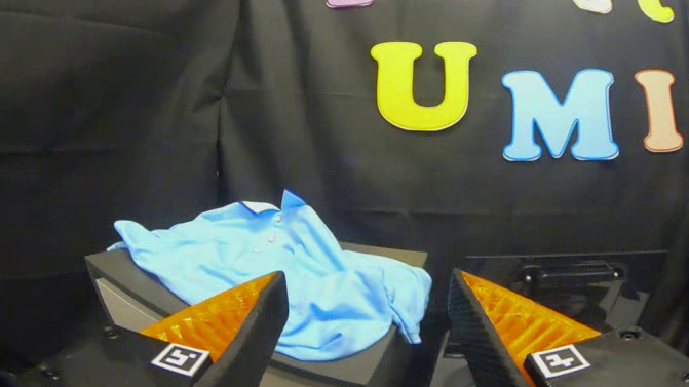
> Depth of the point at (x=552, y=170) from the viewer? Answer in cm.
~81.7 centimeters.
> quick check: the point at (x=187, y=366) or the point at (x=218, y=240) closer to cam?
The point at (x=187, y=366).
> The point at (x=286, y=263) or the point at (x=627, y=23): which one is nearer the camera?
The point at (x=286, y=263).
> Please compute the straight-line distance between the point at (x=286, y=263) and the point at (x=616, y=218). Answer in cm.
~94.4 centimeters.
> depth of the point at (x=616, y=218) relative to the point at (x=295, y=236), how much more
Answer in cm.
~33.4 centimeters.
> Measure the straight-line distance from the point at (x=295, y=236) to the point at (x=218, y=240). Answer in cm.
~10.5 centimeters.
